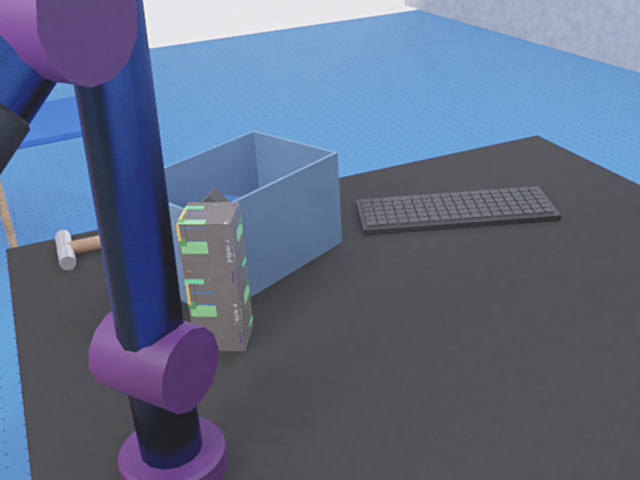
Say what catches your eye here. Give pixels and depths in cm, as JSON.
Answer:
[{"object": "box", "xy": [216, 271], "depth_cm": 104.3}]

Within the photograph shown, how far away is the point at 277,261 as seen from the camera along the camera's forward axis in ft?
4.124

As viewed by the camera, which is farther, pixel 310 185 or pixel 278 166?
pixel 278 166

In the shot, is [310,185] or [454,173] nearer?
[310,185]

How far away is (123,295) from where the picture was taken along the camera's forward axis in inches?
29.77

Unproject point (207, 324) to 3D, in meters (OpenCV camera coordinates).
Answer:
(-0.157, 0.118, 1.085)

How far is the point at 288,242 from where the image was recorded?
1265 millimetres

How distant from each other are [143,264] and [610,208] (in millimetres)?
996

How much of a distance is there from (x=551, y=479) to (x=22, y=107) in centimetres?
66.5

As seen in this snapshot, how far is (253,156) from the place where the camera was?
56.35 inches

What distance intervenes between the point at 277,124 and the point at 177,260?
2.849 m

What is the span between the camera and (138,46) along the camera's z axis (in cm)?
66.8

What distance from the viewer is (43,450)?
0.942m

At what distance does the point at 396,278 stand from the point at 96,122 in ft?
2.228

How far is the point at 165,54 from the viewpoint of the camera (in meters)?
5.423

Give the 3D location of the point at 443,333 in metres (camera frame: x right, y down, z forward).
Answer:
(0.177, 0.134, 1.113)

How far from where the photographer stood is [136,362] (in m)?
0.779

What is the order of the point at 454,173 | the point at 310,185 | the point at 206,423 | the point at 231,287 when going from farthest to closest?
1. the point at 454,173
2. the point at 310,185
3. the point at 231,287
4. the point at 206,423
